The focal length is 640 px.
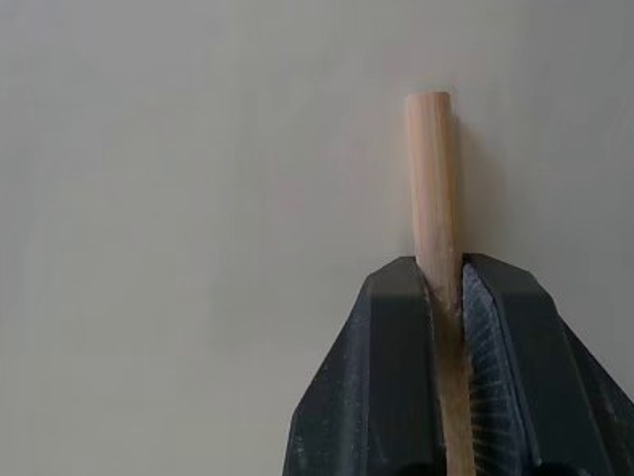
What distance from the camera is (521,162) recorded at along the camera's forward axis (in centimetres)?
10.6

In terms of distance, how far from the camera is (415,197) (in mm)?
104

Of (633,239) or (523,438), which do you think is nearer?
(523,438)

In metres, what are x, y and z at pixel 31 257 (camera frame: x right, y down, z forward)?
(-0.048, 0.003, 0.113)

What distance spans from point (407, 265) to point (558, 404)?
4.0 centimetres

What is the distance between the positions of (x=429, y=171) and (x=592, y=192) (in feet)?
0.10

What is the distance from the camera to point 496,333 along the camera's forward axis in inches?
2.81

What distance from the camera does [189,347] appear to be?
10.9 cm

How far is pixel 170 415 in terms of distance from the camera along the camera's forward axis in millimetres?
110

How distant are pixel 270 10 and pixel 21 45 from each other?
0.04 metres

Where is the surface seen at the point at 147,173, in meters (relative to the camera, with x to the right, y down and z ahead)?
(-0.028, -0.011, 0.111)

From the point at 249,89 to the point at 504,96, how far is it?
4.3 centimetres

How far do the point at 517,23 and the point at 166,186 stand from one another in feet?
0.22

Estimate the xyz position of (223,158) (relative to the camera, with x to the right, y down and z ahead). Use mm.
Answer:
(-16, -13, 110)

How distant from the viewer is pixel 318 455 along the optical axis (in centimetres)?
6.2

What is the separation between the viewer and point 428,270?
98 mm

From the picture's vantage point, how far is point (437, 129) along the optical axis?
4.06 inches

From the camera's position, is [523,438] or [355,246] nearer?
[523,438]

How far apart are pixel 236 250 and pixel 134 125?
28 mm

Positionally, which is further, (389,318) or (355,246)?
(355,246)

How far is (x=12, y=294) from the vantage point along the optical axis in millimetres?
113
